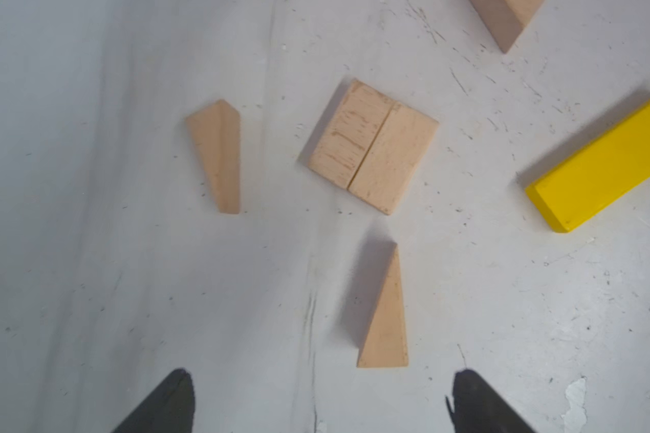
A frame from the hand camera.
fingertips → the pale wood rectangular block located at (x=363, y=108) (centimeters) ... 15
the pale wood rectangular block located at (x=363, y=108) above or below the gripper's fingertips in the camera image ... above
